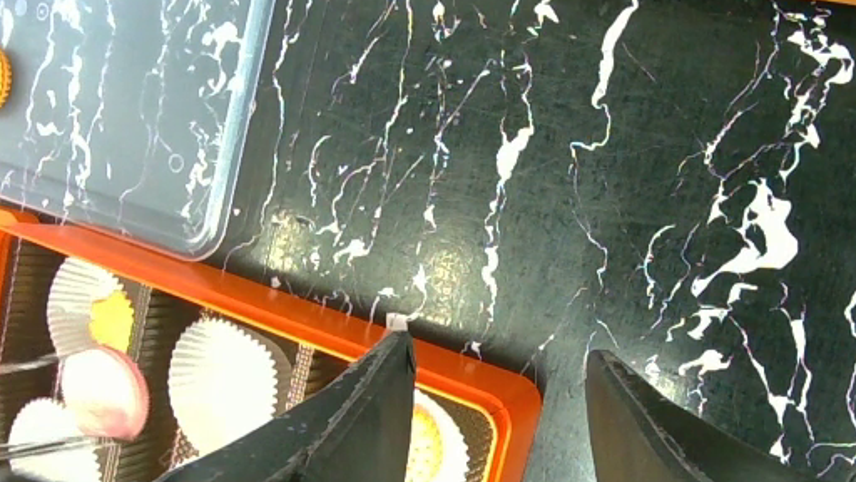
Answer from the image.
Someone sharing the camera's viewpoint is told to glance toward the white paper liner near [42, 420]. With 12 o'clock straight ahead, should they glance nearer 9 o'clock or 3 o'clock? 9 o'clock
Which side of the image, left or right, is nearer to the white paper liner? left
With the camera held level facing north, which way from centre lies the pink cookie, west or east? west
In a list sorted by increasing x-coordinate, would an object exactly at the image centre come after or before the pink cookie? after
